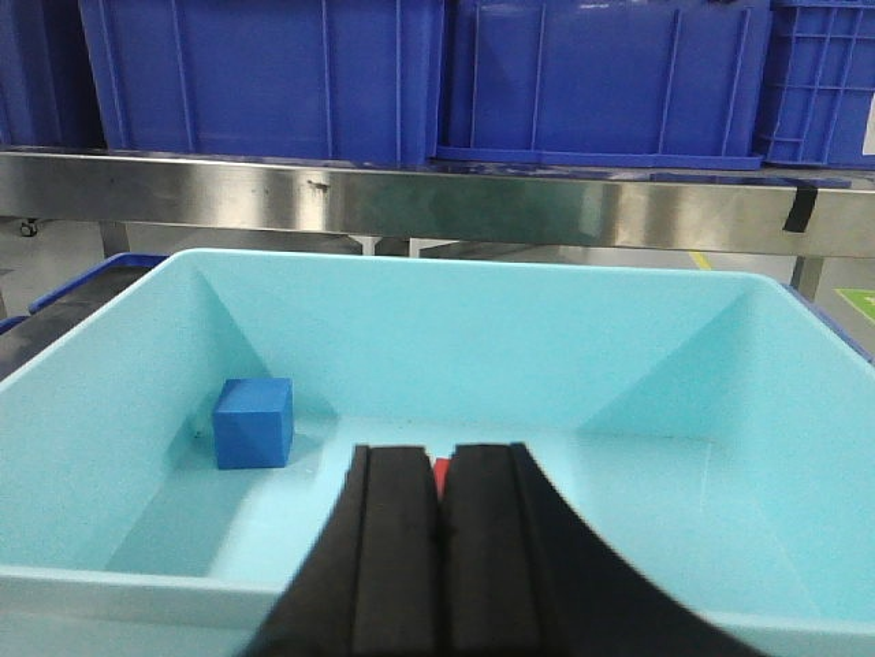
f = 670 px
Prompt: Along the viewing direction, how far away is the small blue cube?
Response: 34.1 cm.

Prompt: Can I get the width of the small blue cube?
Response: 4.0 cm.

